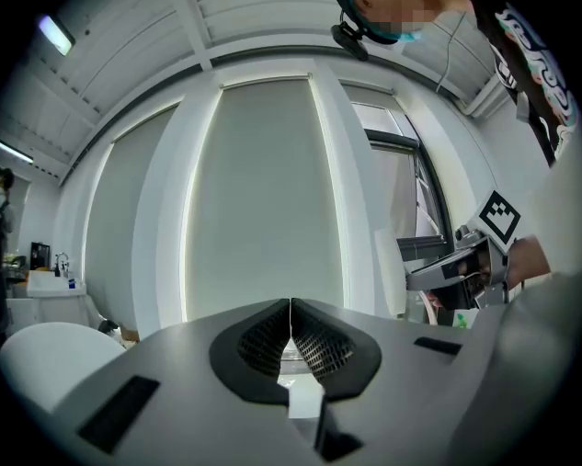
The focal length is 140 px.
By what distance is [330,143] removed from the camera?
0.704 m

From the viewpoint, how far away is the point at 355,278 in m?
0.549

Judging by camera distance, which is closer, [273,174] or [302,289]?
[302,289]

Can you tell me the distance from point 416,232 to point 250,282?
1.341m

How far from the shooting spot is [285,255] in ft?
2.062

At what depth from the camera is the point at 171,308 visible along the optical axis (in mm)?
495

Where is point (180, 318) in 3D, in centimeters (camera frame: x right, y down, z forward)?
(-56.9, 44.3, 53.7)

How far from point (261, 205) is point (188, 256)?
0.479 metres

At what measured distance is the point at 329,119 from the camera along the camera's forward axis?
2.238 feet

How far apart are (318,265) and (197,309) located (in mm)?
666

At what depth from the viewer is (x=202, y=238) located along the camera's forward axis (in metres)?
0.645

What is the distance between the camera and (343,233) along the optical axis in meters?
0.633

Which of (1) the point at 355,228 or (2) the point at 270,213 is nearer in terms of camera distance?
(1) the point at 355,228

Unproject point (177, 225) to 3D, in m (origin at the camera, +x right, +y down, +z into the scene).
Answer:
(-0.588, -0.038, 0.605)

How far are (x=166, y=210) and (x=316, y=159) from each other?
2.684 ft

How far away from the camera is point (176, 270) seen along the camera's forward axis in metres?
0.571

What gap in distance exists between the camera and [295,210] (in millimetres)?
663

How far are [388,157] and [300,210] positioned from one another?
99.6cm

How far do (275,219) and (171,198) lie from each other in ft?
1.792

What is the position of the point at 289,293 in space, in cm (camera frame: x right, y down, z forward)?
(-0.8, 27.6, 60.0)
